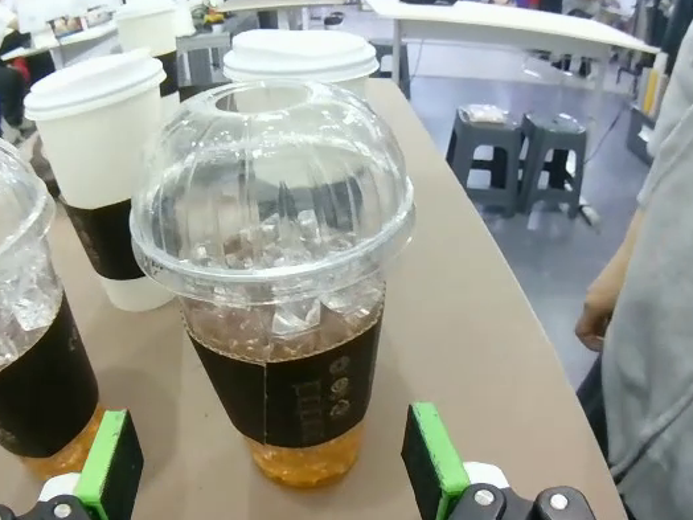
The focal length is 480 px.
Need the closer of the surface at 142,98 and the surface at 575,273 to the camera. -> The surface at 142,98
Which one is more distant from the lens: the surface at 185,41 or the surface at 171,467? -> The surface at 185,41
Is the distance from the camera to the surface at 85,286 smaller than the distance from the camera to the surface at 126,130? -> Nope
Where along the depth axis is the surface at 8,82, counting from the camera? A rough figure will do. -> 2054 mm
